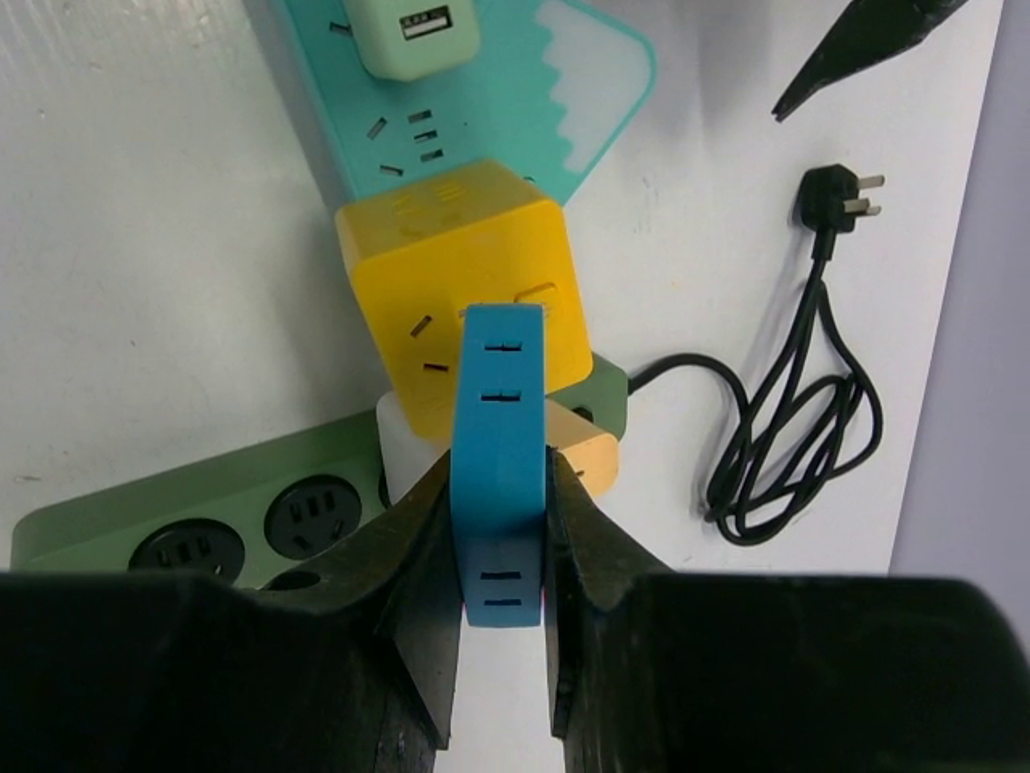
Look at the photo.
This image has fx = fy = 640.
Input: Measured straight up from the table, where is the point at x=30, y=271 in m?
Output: 0.000 metres
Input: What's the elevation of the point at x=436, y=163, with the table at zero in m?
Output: 0.035 metres
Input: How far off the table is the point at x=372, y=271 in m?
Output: 0.083 metres
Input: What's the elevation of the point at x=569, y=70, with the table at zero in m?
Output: 0.044 metres
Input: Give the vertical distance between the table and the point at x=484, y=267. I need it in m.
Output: 0.091 metres
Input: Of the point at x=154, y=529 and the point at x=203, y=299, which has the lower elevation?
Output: the point at x=203, y=299
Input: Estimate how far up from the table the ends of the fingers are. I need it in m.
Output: 0.127 metres
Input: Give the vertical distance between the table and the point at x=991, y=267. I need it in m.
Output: 0.028 metres
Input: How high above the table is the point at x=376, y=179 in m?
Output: 0.031 metres
